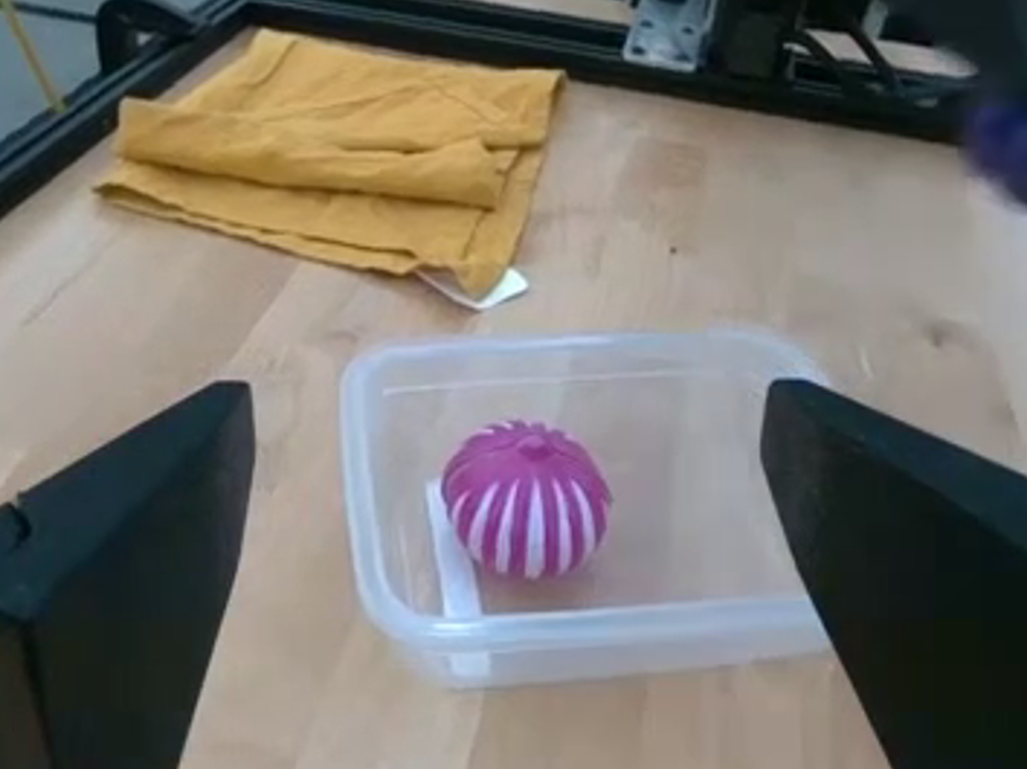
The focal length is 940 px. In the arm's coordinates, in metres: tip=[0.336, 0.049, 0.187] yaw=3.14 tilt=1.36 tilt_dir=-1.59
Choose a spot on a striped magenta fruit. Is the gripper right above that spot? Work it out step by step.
Striped magenta fruit: pixel (523, 480)
Spot straight below the gripper: below the picture
Gap right in the picture ~ 0.029 m
Gap up in the picture ~ 0.139 m
Picture right, in the arm's axes = (cos(yaw), sin(yaw)) = (cos(3.14), sin(3.14)) = (-1.000, 0.002)
Picture up, in the arm's axes = (-sin(yaw), cos(yaw)) = (-0.002, -1.000)
Move = gap right * picture right + gap up * picture up = 0.029 * (-1.000, 0.002) + 0.139 * (-0.002, -1.000) = (-0.029, -0.139) m
Target = tip + move = (0.336, 0.049) + (-0.029, -0.139) = (0.307, -0.090) m
Length of the move = sqrt((-0.029)**2 + (-0.139)**2) = 0.142 m
Lined up (within 0.02 m)? 0.142 >= 0.02, so no
